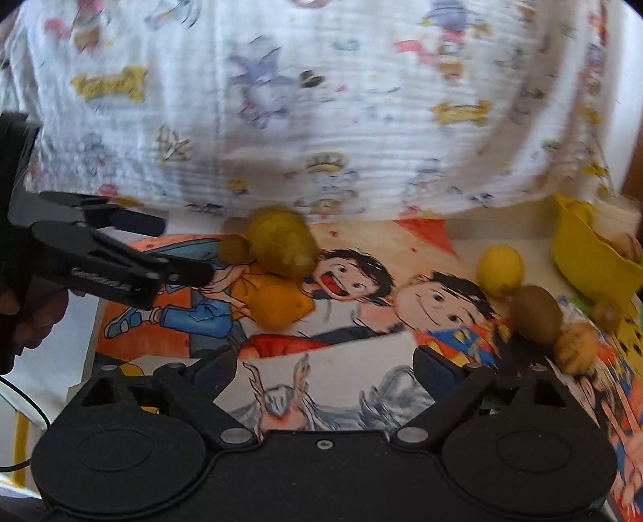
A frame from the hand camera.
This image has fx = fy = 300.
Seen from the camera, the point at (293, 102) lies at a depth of 7.9 inches.
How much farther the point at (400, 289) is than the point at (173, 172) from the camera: 2.7 inches.
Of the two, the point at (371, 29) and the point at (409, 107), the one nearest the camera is the point at (371, 29).
